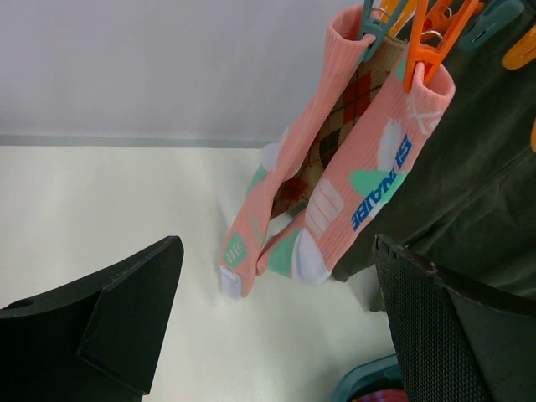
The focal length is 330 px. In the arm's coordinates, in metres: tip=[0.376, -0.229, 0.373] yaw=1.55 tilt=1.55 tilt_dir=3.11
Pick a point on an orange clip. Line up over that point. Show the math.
Orange clip: at (424, 46)
Spot straight below the gripper: (171, 382)
Offset right in the image ≈ 0.064 m
Offset up in the image ≈ 0.104 m
Image right, in the arm's axes = (cos(yaw), sin(yaw)) = (cos(1.55), sin(1.55)) = (0.021, 1.000)
Image up, in the arm's axes = (-sin(yaw), cos(yaw)) = (-1.000, 0.021)
Move = offset right × image right + offset up × image up = 0.064 × (0.021, 1.000) + 0.104 × (-1.000, 0.021) = (-0.103, 0.066) m
Goal = tip + move = (0.376, -0.229) + (-0.103, 0.066) = (0.273, -0.163) m
Length of the move = √((-0.103)² + 0.066²) = 0.122 m
Lined up before moving (within 0.02 m)? 0.122 ≥ 0.02, so no
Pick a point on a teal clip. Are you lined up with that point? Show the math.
Teal clip: at (373, 21)
Spot straight below the gripper: (171, 382)
Offset right in the image ≈ 0.049 m
Offset up in the image ≈ 0.151 m
Image right, in the arm's axes = (cos(yaw), sin(yaw)) = (cos(1.55), sin(1.55)) = (0.021, 1.000)
Image up, in the arm's axes = (-sin(yaw), cos(yaw)) = (-1.000, 0.021)
Move = offset right × image right + offset up × image up = 0.049 × (0.021, 1.000) + 0.151 × (-1.000, 0.021) = (-0.150, 0.052) m
Goal = tip + move = (0.376, -0.229) + (-0.150, 0.052) = (0.226, -0.177) m
Length of the move = √((-0.150)² + 0.052²) = 0.159 m
Lined up (within 0.02 m)? 0.159 ≥ 0.02, so no
